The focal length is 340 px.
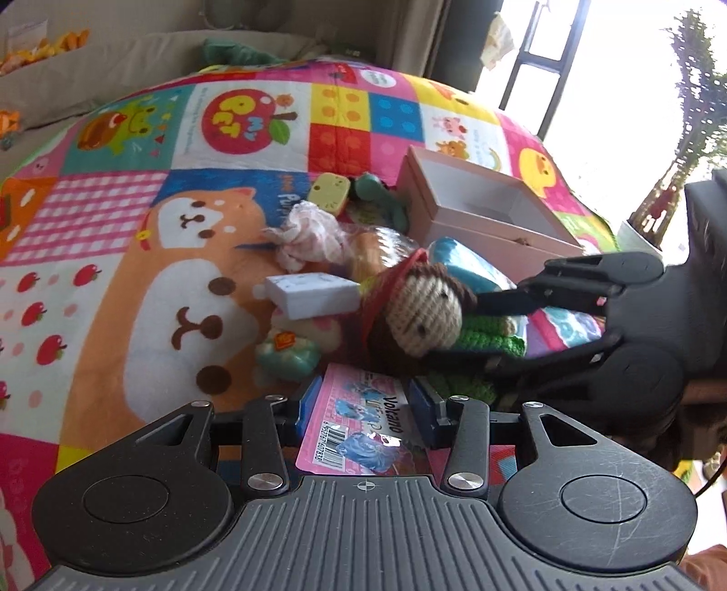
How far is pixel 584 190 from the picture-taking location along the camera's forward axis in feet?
6.907

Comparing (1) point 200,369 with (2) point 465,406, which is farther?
(1) point 200,369

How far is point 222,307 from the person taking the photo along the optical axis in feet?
0.784

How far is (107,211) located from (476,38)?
1.235 metres

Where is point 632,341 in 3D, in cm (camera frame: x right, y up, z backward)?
(12.9, -2.2, -12.4)

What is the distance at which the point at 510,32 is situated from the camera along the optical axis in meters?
1.161

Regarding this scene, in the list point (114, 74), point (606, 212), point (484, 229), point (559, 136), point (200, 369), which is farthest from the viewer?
point (559, 136)

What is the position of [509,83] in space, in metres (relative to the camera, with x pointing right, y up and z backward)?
(1.416, 2.073, -2.621)

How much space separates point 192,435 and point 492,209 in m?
0.513

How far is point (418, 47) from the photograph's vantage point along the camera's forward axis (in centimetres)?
76.7

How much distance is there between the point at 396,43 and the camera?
0.784 m

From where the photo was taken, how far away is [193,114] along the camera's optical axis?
412mm

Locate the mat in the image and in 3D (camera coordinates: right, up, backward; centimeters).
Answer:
[137,255], at (-20.9, 3.8, -26.3)

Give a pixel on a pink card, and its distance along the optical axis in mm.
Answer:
[359, 426], 115 mm

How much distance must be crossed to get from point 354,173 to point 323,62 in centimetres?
35.6

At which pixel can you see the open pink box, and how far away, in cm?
(478, 205), 48.9 cm

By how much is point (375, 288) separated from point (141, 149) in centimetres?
42.3

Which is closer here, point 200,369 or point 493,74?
point 200,369

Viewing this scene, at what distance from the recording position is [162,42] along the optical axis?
76.1cm

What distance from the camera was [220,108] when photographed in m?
0.427
